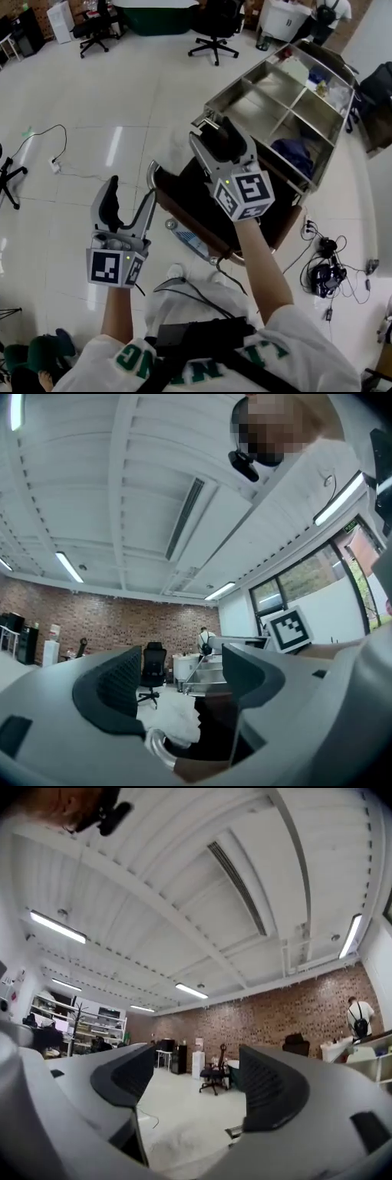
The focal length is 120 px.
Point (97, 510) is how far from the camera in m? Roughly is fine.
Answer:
Approx. 1.2m.
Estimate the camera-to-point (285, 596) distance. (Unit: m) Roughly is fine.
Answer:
Approx. 2.8m.
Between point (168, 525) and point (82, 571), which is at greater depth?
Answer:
Point (82, 571).
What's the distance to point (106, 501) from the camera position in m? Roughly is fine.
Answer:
Approx. 1.1m.
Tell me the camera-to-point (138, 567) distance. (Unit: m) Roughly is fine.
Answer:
Approx. 2.6m.
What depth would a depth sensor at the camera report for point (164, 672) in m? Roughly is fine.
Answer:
Approx. 2.2m.
